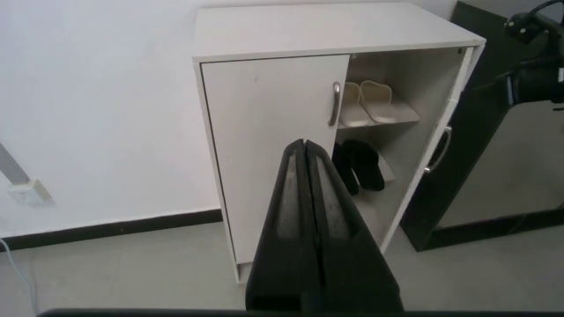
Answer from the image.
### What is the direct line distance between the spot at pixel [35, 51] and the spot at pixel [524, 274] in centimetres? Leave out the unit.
176.3

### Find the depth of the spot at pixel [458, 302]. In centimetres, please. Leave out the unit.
104.8

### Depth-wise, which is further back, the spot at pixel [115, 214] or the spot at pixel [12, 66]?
spot at pixel [115, 214]

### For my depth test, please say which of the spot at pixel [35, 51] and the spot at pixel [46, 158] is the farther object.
spot at pixel [46, 158]

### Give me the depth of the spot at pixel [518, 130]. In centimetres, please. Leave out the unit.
77.8

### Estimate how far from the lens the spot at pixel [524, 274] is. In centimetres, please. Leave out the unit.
114.3

